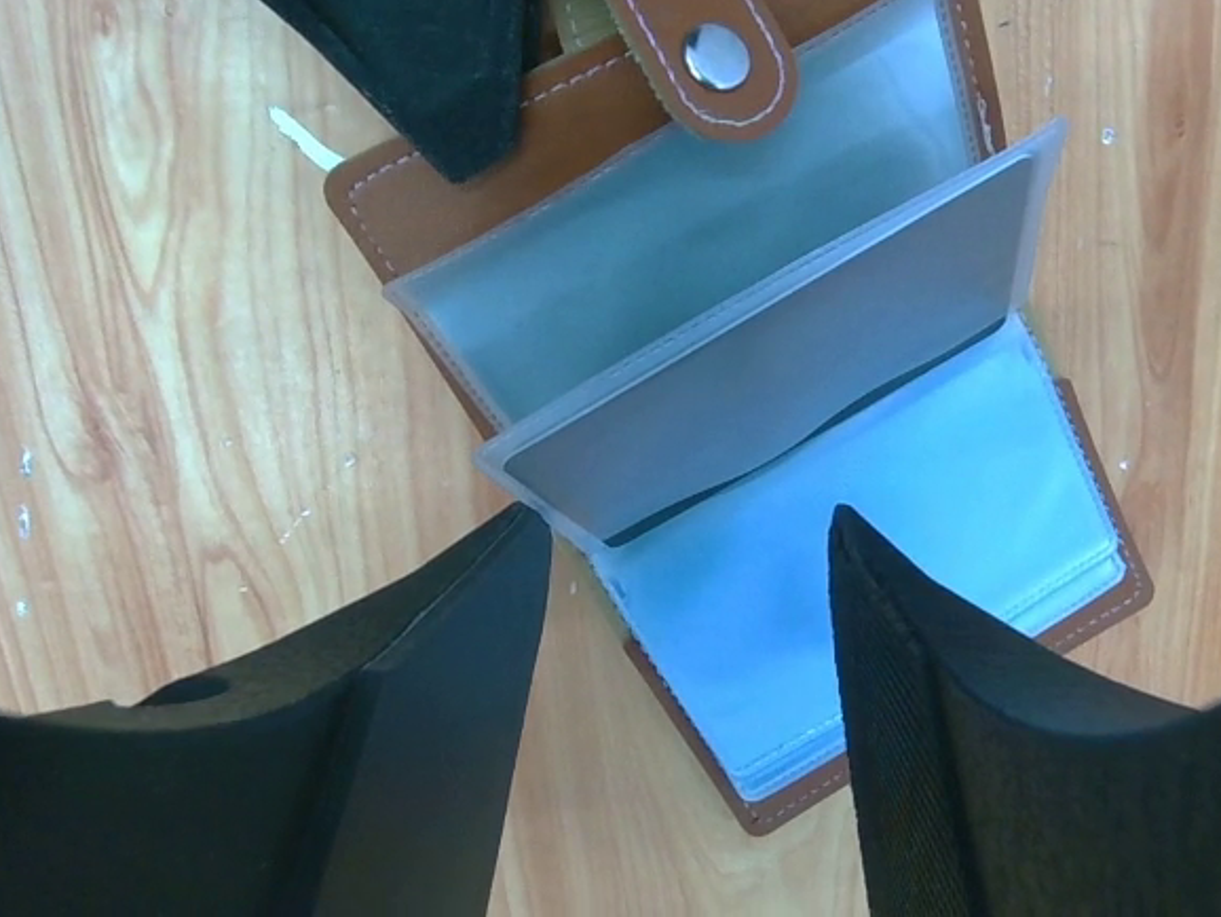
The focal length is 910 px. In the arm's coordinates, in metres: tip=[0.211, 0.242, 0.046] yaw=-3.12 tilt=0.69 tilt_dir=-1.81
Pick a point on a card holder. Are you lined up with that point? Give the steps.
Card holder: pixel (727, 383)
Spot straight below the gripper: (672, 509)
Gap right in the image ~ 0.007 m
Gap up in the image ~ 0.025 m
Image right, in the arm's axes = (cos(yaw), sin(yaw)) = (cos(-3.12), sin(-3.12)) = (-1.000, -0.022)
Image up, in the arm's axes = (-sin(yaw), cos(yaw)) = (0.022, -1.000)
Move = gap right * image right + gap up * image up = 0.007 * (-1.000, -0.022) + 0.025 * (0.022, -1.000) = (-0.006, -0.025) m
Goal = tip + move = (0.211, 0.242) + (-0.006, -0.025) = (0.205, 0.217) m
Distance to move = sqrt((-0.006)**2 + (-0.025)**2) = 0.026 m
Lined up (within 0.02 m)? 0.026 >= 0.02, so no
